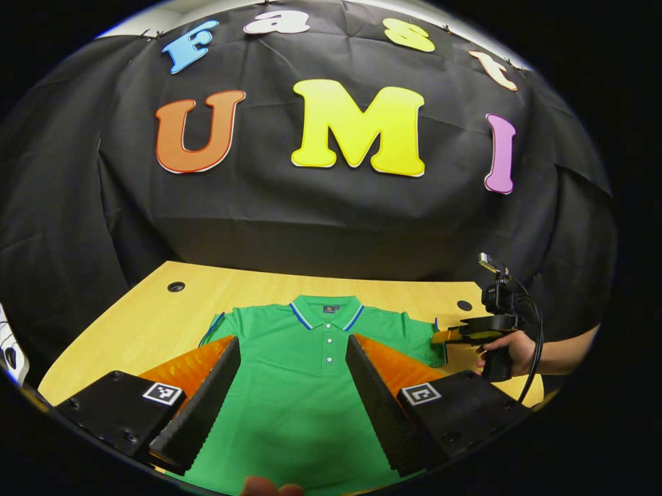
**What is the distance between the camera and the wooden table at (149, 324) in cm? Return JSON.**
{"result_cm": 33.0}

**What's the depth of the green polo shirt at (294, 386) in this frame in cm? Return JSON.**
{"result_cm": 27.9}

**Checking: how far is pixel (389, 393) from my camera right now in cm? Return JSON.**
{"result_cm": 7.7}

